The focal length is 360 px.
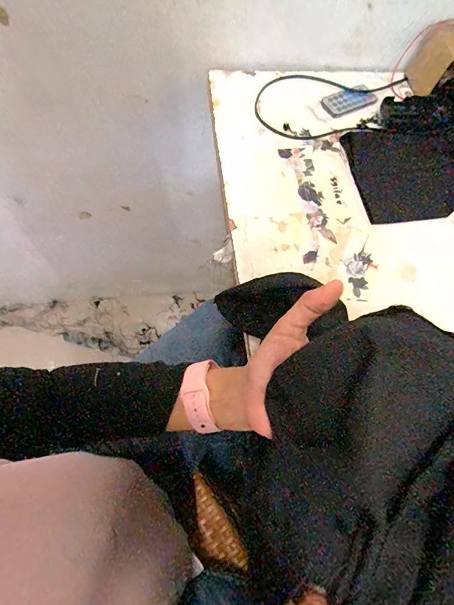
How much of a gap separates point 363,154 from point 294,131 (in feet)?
0.32

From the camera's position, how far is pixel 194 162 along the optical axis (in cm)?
76.2

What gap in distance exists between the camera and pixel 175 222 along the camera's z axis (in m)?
0.92

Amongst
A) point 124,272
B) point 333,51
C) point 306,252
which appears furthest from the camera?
point 124,272

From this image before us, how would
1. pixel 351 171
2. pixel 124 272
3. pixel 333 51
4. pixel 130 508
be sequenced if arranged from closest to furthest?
pixel 130 508 → pixel 351 171 → pixel 333 51 → pixel 124 272

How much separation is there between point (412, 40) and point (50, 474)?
0.69 metres

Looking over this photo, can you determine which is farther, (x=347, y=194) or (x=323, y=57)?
(x=323, y=57)

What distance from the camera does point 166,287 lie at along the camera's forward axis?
1.13 m

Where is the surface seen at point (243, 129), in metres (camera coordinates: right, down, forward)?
(0.022, -0.235, 0.484)

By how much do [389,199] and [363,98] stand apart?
0.18 meters

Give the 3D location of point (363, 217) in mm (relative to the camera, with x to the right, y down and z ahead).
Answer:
(173, -108, 449)

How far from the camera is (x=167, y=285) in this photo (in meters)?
1.12

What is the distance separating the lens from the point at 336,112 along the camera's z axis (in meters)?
0.51

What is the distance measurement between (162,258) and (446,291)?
0.79 m

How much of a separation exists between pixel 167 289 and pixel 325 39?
77.9 centimetres

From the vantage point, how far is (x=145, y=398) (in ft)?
1.11

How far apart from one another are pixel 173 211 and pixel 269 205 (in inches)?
19.50

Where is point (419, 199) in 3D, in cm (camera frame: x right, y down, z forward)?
(25.0, -13.4, 46.3)

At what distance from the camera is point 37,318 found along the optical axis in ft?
3.72

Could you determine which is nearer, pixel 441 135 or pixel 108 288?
pixel 441 135

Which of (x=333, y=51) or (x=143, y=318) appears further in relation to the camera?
(x=143, y=318)

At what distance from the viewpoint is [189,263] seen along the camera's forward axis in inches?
42.07

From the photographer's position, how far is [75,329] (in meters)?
1.15
